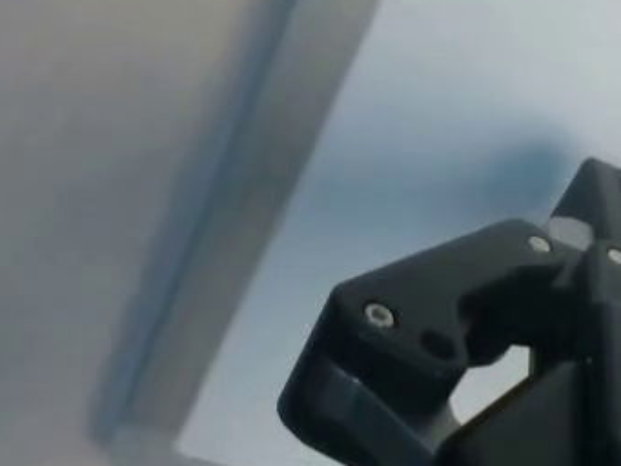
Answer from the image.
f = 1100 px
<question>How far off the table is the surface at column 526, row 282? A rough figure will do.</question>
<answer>0.08 metres</answer>
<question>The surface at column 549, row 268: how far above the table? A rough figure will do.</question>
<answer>0.08 metres</answer>
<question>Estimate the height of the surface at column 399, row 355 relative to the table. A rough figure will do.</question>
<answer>0.12 metres</answer>
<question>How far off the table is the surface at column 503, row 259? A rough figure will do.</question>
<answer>0.08 metres</answer>
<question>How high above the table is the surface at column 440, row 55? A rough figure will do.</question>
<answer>0.00 metres</answer>
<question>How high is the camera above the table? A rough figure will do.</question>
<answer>0.23 metres</answer>
